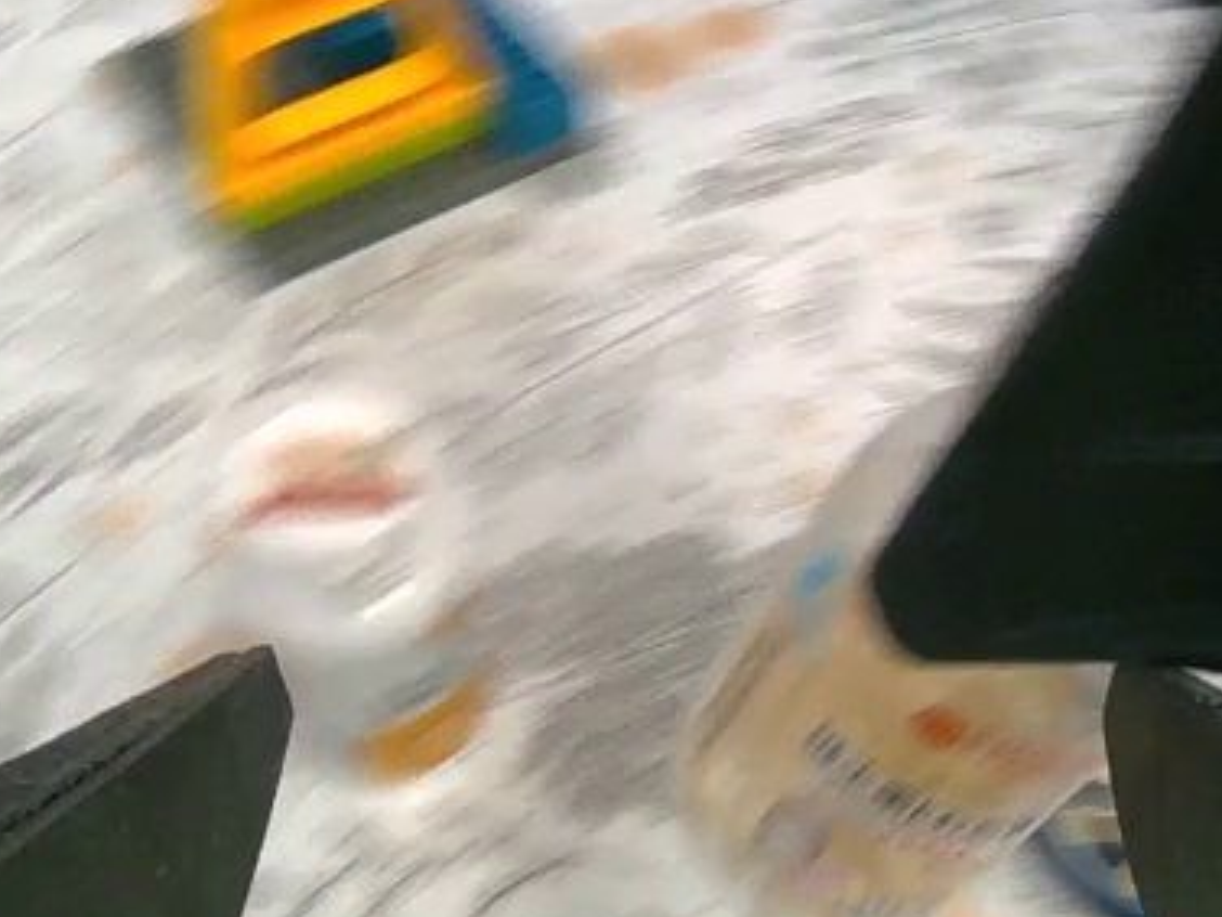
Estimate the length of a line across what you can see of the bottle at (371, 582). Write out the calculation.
Real span ≈ 4.7 cm
Edge pixels: (241, 607), (465, 565)
Span in the image = sqrt((465 - 241)^2 + (607 - 565)^2) = 228 px
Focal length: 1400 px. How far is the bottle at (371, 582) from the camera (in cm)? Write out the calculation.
Depth = focal length * real span / span in the image = 1400 * 4.7 / 228 = 28.9 cm
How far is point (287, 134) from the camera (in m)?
0.441
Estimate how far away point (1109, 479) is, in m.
0.136
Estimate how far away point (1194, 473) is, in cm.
13.1
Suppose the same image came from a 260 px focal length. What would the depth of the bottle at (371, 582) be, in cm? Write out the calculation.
Depth = focal length * real span / span in the image = 260 * 4.7 / 228 = 5.4 cm
